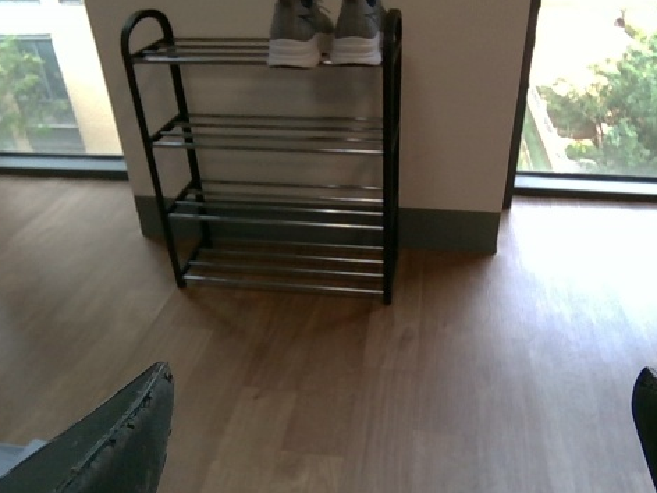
With the point at (x=542, y=333) set to zero depth, the point at (x=646, y=95) sits at 1.4 ft.
The point at (x=397, y=123) lies at roughly 3.6 ft from the camera.
Of the point at (x=615, y=81) and the point at (x=490, y=208), the camera is farther from the point at (x=615, y=81).
The real-world distance between the point at (x=553, y=217) and the point at (x=397, y=123) is approximately 2.0 ft.
The distance from the camera to the point at (x=553, y=217) exceeds that to the point at (x=194, y=298) by 0.9 ft.
The 3D distance between the point at (x=542, y=333) and the point at (x=646, y=95) comes to 2.8 ft.
